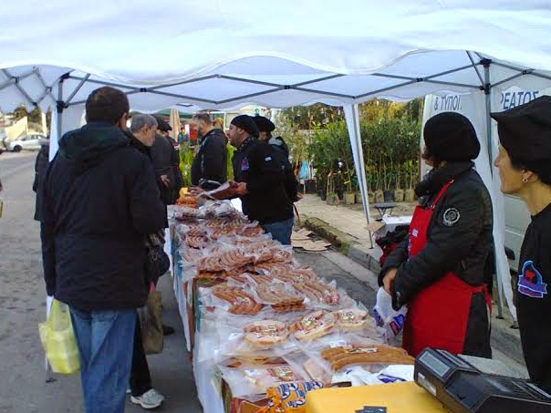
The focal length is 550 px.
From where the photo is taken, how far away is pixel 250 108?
2313 centimetres

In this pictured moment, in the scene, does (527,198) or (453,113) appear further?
(453,113)

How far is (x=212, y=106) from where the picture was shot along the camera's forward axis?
6819 mm

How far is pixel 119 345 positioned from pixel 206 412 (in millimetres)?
689

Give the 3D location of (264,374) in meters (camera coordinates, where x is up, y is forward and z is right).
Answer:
(-0.69, 2.25, -0.05)

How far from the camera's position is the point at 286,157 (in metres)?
6.14

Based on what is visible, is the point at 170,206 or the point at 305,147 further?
the point at 305,147

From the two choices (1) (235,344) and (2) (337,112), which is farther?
(2) (337,112)

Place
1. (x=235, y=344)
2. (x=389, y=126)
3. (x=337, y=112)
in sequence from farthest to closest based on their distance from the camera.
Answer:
(x=337, y=112) > (x=389, y=126) > (x=235, y=344)

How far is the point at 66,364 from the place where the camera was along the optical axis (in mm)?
2964

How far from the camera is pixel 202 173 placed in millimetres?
7903

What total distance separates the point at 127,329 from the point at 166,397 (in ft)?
4.50

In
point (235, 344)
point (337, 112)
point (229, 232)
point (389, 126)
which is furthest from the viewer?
point (337, 112)

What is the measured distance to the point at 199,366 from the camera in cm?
340

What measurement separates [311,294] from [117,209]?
1177 mm

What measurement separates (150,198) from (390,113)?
590 inches

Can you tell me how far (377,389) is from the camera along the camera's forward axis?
5.00 ft

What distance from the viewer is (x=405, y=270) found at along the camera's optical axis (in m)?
2.84

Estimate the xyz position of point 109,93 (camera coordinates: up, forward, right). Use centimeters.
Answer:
(59, 287, -87)

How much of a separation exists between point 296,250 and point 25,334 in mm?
4844

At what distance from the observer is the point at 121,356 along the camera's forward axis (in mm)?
3004

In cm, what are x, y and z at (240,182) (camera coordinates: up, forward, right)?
(24, 543, -35)

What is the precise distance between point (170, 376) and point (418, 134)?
33.9ft
